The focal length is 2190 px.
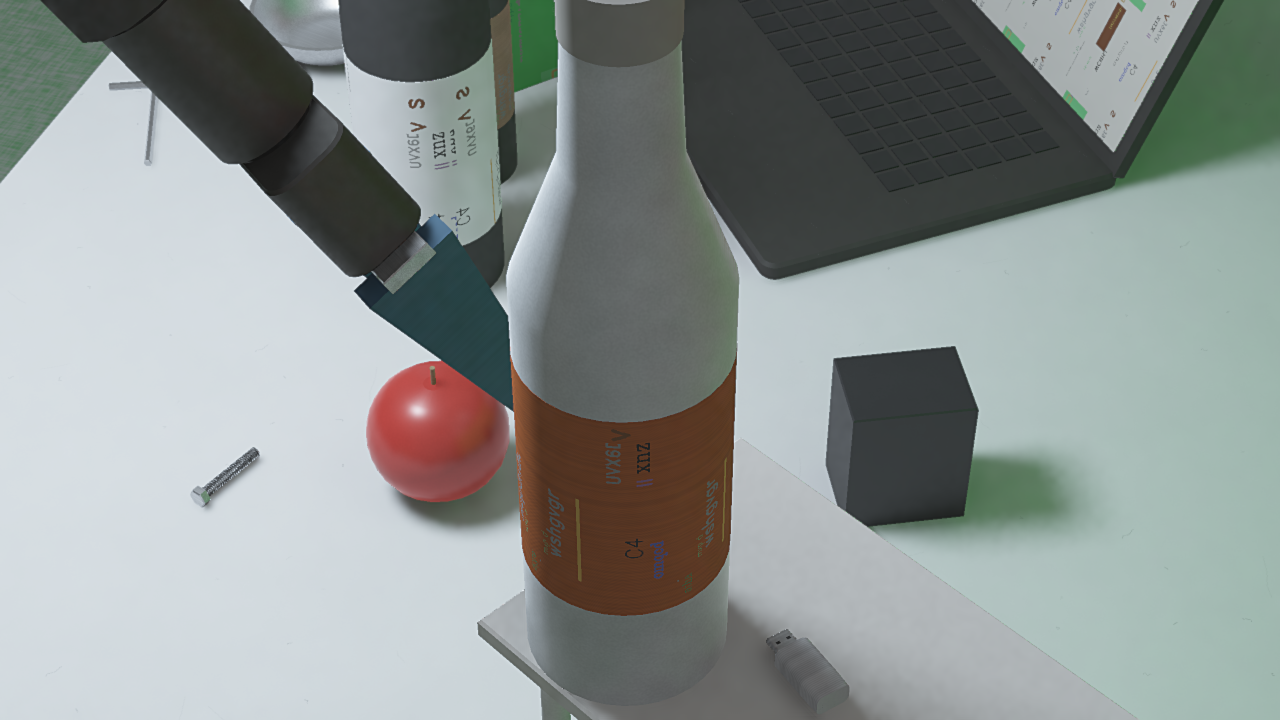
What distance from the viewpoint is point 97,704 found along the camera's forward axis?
99.6 centimetres

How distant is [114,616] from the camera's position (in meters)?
1.035

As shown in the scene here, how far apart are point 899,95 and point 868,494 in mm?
345

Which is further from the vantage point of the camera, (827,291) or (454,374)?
(827,291)

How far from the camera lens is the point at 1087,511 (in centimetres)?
108.2

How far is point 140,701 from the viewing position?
99.8cm

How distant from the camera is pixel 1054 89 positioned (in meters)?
1.308

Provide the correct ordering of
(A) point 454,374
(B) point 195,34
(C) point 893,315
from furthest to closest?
(C) point 893,315
(A) point 454,374
(B) point 195,34

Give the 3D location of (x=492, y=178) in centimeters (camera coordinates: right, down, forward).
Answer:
(-7.9, -9.7, 116.6)

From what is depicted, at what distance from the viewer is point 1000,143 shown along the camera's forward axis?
128.1 centimetres

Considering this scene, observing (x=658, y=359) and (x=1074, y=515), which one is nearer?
(x=658, y=359)

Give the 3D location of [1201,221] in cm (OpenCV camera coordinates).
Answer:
(32.0, -7.9, 124.8)

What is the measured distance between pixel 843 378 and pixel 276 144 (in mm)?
385

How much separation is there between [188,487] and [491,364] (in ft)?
1.181

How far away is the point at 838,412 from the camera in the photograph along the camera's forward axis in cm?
105.7

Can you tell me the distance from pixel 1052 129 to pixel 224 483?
53.1 centimetres

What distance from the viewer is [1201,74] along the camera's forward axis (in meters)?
1.353
